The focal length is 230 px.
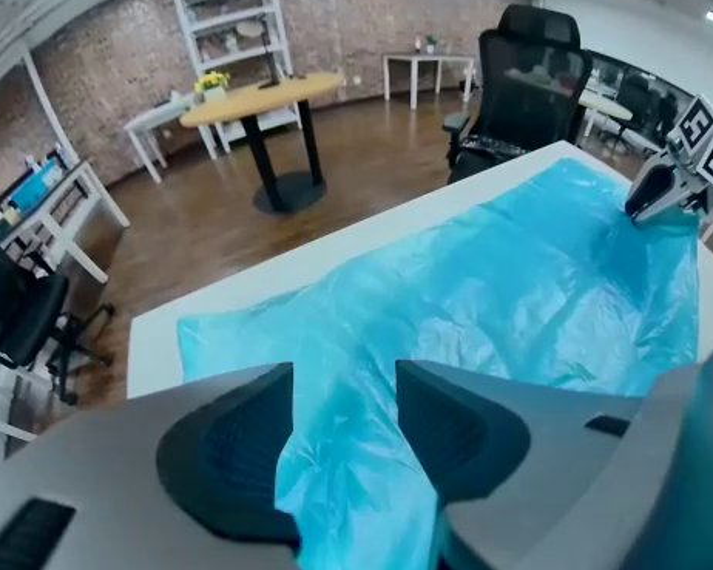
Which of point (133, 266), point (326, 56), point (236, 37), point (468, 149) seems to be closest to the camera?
point (468, 149)

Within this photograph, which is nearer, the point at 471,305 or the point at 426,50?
the point at 471,305

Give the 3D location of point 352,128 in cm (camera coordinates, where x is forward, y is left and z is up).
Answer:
(232.8, 2.5, 180.5)

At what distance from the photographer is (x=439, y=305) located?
19.4cm

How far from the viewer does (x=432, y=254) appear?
0.728 ft

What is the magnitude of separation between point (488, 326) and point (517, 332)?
0.026 m

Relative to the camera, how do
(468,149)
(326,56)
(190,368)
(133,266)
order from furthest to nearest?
(326,56), (133,266), (468,149), (190,368)

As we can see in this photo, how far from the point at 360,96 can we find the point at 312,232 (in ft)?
10.061

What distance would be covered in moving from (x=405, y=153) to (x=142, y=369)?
226.3 cm

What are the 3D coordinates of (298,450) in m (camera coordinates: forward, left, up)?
(0.140, 0.036, -0.112)

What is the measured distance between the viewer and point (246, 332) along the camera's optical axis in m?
0.183

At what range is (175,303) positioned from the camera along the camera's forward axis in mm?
203

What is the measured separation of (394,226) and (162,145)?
3.765 meters

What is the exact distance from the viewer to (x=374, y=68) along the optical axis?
264.2 centimetres

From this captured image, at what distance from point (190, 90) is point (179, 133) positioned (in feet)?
2.037

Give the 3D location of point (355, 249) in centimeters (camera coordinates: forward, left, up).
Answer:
(23.1, 0.1, 3.5)

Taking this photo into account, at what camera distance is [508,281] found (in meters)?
0.200

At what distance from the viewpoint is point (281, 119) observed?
2.338 meters

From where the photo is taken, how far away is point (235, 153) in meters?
2.178

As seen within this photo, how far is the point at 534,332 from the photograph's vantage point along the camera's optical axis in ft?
0.563

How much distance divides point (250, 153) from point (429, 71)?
11.331ft

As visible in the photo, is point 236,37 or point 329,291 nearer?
point 329,291

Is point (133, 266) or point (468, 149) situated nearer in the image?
point (468, 149)
